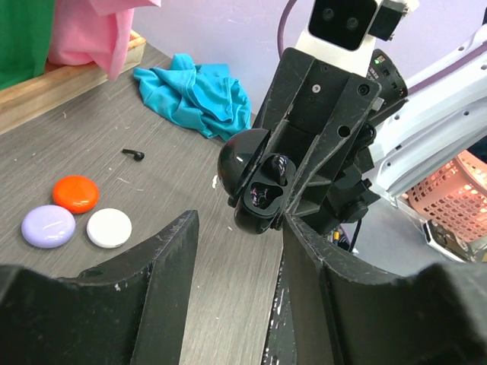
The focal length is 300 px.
(1) How far off are the gripper fingertips from the black earbud? Give it in cm. Leave out the unit.
Solution: 34.1
